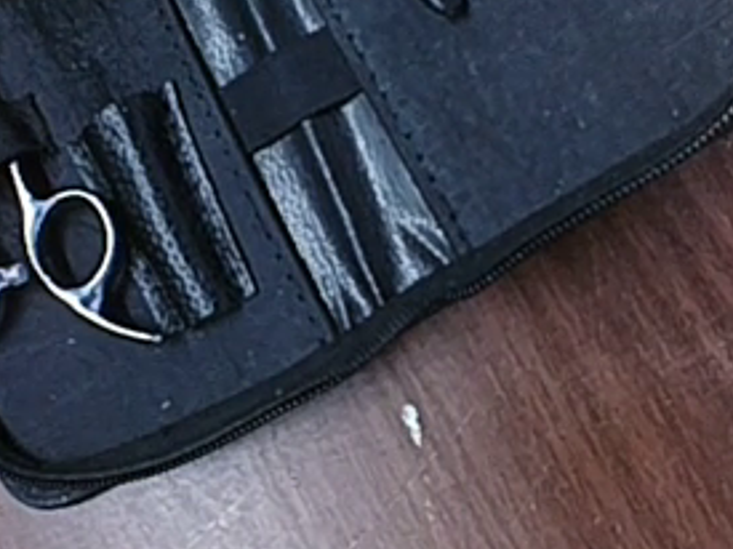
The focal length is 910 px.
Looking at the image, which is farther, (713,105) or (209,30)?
(209,30)

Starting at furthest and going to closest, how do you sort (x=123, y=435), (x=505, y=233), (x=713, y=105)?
(x=123, y=435), (x=505, y=233), (x=713, y=105)

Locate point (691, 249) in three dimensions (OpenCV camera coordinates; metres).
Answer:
(0.072, -0.005, 0.191)

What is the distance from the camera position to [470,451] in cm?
19.6

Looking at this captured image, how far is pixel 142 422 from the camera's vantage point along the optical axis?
0.20 metres

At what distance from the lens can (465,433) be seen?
0.644 ft

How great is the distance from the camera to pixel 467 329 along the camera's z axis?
198mm

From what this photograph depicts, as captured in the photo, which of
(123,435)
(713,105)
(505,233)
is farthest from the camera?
(123,435)

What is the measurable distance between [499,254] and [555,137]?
2.6cm

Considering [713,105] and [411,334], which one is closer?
[713,105]

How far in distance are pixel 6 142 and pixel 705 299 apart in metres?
0.17

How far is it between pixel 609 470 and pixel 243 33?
12.8 cm

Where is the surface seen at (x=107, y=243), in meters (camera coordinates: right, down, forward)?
(-0.059, -0.006, 0.200)

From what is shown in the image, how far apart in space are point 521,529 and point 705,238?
7.6cm

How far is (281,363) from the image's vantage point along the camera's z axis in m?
0.20

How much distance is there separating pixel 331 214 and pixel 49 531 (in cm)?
10.6

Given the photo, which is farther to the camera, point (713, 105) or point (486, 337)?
point (486, 337)

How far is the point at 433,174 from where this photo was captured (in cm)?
18.8

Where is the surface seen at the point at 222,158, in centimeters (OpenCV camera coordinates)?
(-3.3, -2.6, 20.1)

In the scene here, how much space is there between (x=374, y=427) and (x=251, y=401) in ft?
0.09

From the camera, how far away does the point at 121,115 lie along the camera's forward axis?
0.20 meters

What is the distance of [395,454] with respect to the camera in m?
0.20

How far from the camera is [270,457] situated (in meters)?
0.20
